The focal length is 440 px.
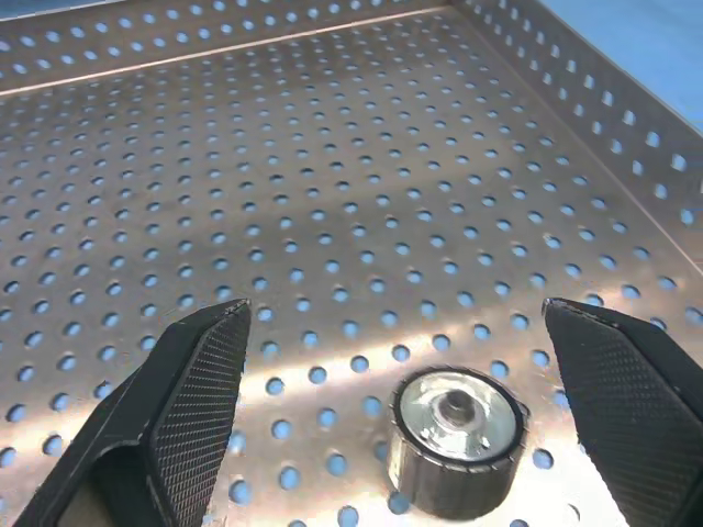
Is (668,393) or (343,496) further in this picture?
(343,496)

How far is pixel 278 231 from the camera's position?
24.7 centimetres

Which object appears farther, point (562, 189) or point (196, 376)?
point (562, 189)

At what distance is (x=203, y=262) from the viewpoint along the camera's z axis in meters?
0.237

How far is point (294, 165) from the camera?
0.280 metres

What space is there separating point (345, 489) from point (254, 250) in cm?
13.0

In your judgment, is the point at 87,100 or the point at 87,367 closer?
the point at 87,367

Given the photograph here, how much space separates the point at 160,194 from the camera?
0.903ft

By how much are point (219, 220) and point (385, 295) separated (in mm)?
111

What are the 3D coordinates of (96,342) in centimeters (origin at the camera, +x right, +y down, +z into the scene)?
(-12.3, 3.9, 21.3)

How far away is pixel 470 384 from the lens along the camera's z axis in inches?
5.84

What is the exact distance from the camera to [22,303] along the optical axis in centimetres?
22.8

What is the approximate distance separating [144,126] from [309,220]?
0.166 metres

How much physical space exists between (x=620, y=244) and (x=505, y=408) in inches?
5.53

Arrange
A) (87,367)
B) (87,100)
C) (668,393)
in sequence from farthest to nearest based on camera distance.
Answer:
(87,100) → (87,367) → (668,393)

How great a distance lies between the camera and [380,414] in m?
0.183

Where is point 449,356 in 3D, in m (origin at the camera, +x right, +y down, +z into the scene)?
(0.048, 0.043, 0.198)

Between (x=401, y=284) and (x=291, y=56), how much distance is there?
23.7cm

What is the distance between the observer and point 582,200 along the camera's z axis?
24.7 centimetres

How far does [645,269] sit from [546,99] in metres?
0.142

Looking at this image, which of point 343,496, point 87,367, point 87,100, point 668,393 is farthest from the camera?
point 87,100

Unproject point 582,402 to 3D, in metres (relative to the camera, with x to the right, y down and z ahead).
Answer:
(0.049, 0.029, 0.089)

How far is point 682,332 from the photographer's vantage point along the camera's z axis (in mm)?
199
